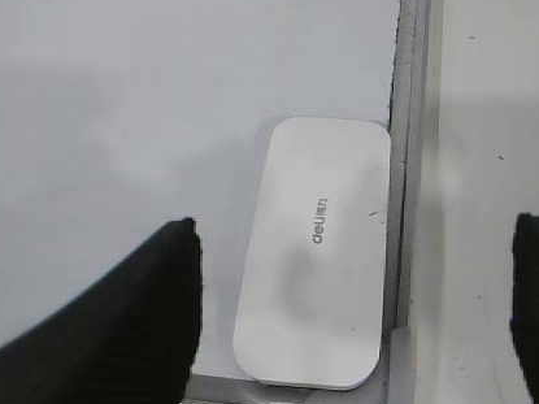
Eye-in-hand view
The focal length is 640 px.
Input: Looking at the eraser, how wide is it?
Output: around 60 mm
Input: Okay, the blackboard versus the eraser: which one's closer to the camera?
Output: the eraser
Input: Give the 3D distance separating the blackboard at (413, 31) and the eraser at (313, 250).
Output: around 181 mm
